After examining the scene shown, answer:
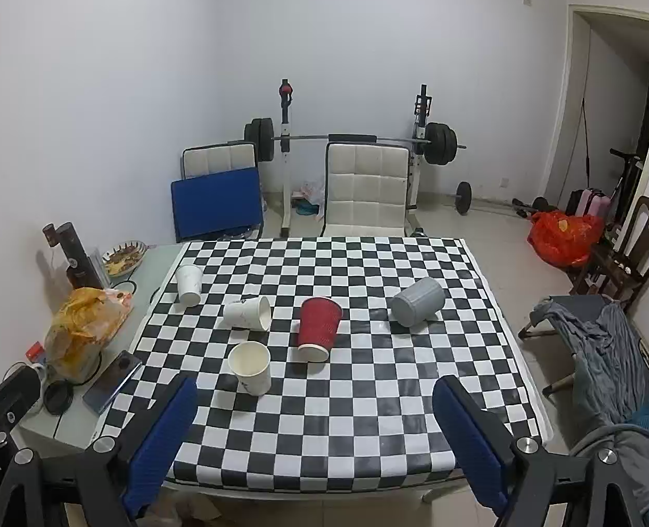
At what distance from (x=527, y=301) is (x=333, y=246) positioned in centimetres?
160.6

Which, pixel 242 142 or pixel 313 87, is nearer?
pixel 242 142

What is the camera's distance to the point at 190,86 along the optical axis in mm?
1562

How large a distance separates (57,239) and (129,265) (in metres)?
0.284

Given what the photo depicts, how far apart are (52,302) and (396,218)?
150.4 centimetres

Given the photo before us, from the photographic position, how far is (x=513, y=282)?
6.428 feet

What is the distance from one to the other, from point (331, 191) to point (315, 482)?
4.398 feet

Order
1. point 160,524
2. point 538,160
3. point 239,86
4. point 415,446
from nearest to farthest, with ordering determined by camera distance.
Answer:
point 415,446
point 160,524
point 239,86
point 538,160

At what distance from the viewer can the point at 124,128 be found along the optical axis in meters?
0.973

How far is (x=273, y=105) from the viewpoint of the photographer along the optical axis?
232.0cm

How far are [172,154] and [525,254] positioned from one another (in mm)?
2606

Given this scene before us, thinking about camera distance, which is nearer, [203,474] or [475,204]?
[203,474]

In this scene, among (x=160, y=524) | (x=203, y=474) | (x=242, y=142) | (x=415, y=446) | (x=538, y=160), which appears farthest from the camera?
(x=538, y=160)

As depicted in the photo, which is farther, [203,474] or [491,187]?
[491,187]

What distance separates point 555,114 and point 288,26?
8.414ft

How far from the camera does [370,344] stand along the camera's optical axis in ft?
2.152

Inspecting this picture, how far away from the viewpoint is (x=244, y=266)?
86.7 cm

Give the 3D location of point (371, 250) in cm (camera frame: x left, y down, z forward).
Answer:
(-13.8, -3.9, 93.4)

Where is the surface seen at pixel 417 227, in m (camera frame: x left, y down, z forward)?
(-0.713, -0.286, 2.378)

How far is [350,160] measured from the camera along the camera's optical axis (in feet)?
4.875

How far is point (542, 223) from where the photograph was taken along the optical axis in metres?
2.179

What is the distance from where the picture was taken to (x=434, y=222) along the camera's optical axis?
2570 millimetres

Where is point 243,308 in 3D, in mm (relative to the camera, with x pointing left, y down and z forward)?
(171, 93, 653)
